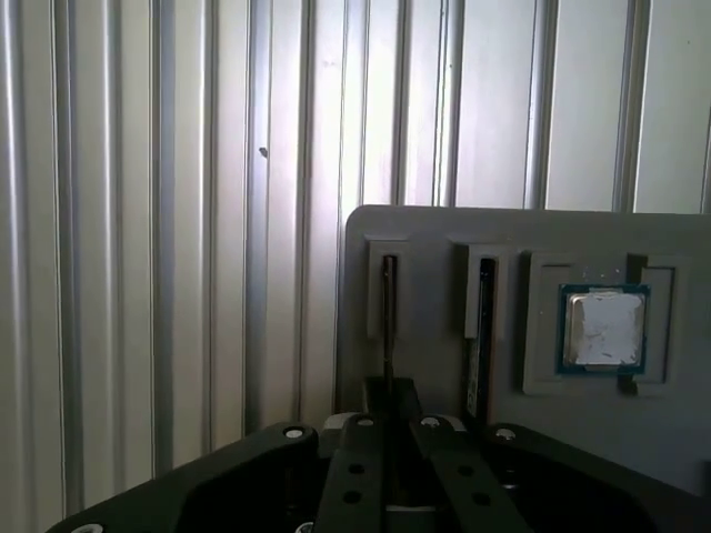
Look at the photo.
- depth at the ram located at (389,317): 17.3 cm
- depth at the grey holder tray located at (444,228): 17.9 cm
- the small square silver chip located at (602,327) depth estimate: 17.2 cm
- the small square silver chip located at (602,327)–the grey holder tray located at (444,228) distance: 7.3 cm
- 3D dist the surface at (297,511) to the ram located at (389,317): 8.4 cm
